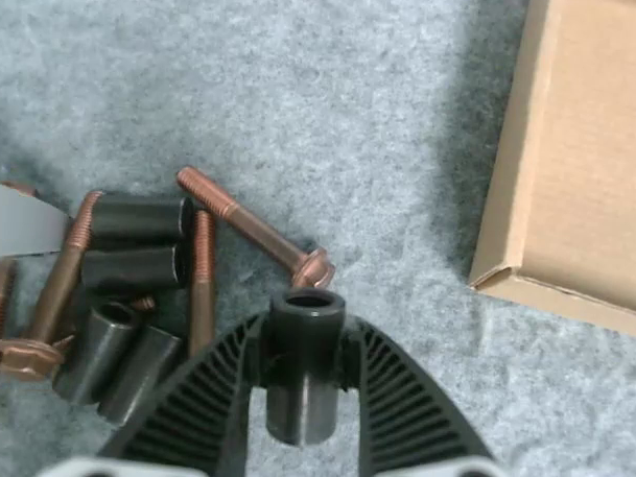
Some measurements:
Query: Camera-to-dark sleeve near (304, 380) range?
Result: 12.0 centimeters.
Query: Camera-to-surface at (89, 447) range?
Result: 17.0 centimeters.
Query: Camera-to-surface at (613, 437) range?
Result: 16.3 centimeters.
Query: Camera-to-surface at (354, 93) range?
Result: 20.2 centimeters.
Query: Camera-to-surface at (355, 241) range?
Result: 18.5 centimeters.
